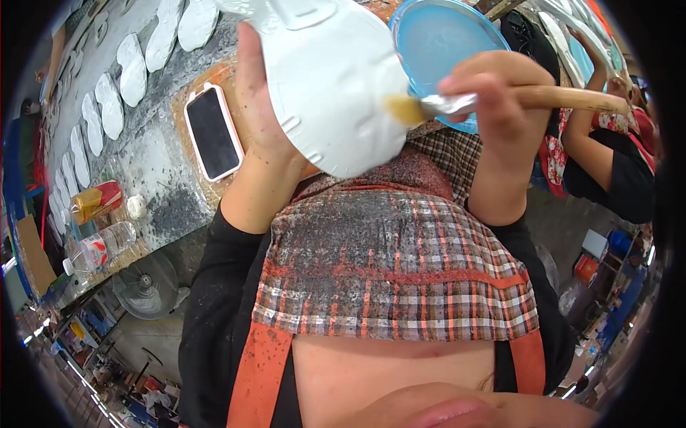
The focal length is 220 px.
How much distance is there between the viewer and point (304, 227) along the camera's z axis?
0.204 meters

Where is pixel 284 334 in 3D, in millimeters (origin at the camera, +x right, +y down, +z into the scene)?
(-38, 94, 144)

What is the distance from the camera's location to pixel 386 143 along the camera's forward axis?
0.164m

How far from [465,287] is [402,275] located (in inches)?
2.20

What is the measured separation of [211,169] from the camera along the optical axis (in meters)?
0.310

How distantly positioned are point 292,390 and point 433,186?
0.321m

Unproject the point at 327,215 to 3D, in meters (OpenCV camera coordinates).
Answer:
(-0.006, 0.004, 0.209)

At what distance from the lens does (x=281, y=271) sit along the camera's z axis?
17.8 cm

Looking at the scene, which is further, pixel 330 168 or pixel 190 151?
pixel 190 151

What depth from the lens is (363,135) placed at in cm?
15.6

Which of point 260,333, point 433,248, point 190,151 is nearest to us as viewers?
point 260,333

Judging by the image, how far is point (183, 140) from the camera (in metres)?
0.310

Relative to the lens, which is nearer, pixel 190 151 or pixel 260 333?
pixel 260 333

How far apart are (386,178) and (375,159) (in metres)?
0.151

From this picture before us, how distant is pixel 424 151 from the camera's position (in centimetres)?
42.2

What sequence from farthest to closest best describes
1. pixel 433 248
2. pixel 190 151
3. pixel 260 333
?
pixel 190 151 > pixel 433 248 > pixel 260 333

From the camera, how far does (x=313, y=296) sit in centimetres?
15.8

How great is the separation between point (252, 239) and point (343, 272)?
139 mm

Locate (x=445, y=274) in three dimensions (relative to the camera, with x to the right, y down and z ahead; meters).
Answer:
(0.091, 0.052, 0.158)

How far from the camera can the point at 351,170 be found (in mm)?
178

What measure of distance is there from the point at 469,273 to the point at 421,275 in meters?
0.043

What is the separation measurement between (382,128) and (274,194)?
0.125 m
